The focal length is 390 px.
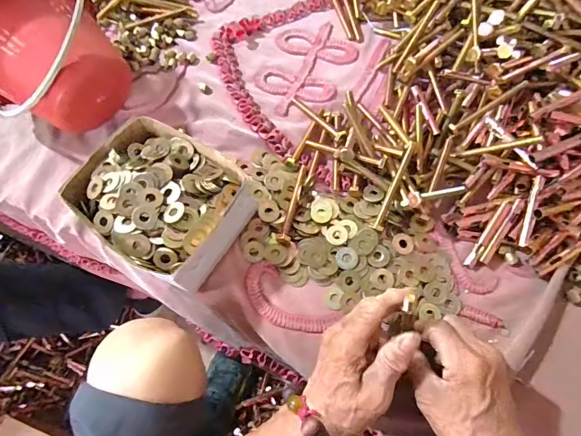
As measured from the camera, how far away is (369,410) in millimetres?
332

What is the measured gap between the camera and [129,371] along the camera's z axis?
345mm

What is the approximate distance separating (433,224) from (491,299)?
0.334 feet

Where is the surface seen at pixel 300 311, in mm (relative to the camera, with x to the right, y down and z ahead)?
(10, 102, 428)

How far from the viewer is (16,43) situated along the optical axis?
17.30 inches

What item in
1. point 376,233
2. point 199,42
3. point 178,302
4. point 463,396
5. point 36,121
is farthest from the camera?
point 199,42

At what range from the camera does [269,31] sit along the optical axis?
606 millimetres

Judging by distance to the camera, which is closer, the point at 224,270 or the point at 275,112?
the point at 224,270

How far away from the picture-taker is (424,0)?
0.523 meters

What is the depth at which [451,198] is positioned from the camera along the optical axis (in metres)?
0.477

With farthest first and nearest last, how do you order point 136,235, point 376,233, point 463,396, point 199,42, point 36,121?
point 199,42 > point 36,121 > point 376,233 > point 136,235 > point 463,396

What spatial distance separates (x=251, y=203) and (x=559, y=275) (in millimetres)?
346

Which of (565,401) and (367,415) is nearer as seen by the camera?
(367,415)

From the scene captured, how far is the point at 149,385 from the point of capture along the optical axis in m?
0.347

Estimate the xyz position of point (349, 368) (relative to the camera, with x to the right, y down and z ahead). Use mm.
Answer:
(51, 131, 340)

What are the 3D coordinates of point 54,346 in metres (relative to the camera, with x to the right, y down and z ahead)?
(-0.492, 0.267, 0.816)

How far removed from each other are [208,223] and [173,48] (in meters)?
0.337

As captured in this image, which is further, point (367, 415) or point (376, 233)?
point (376, 233)

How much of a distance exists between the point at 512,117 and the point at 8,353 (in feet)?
3.137

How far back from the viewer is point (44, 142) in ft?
1.712

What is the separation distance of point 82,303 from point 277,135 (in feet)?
2.028

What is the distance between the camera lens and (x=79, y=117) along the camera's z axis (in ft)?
1.642

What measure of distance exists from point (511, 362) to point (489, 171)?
0.703 feet
